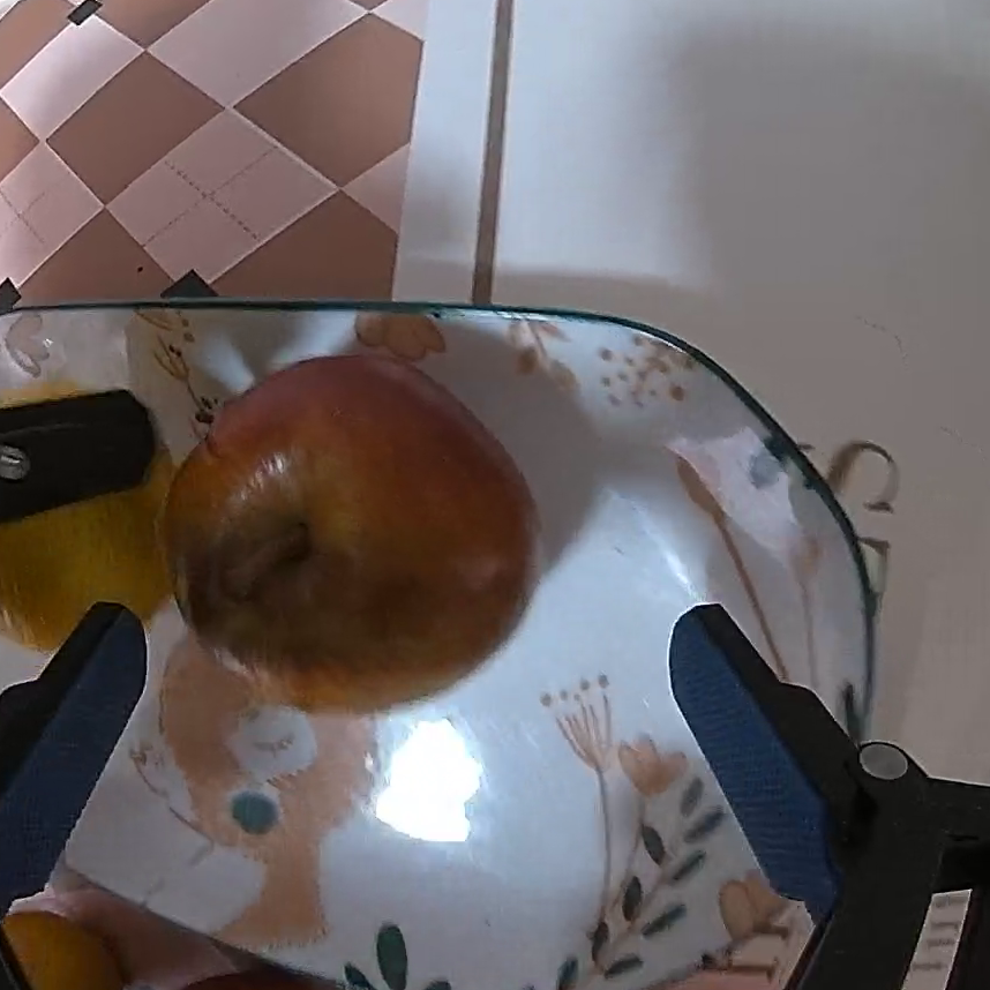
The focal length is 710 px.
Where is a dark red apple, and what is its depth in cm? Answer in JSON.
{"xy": [349, 525], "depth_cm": 10.2}
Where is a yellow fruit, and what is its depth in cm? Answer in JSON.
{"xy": [66, 967], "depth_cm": 15.2}
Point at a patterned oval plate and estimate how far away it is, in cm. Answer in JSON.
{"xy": [527, 842], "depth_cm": 14.0}
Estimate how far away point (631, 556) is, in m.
0.14
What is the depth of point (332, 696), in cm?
10.7
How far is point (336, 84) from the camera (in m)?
0.19
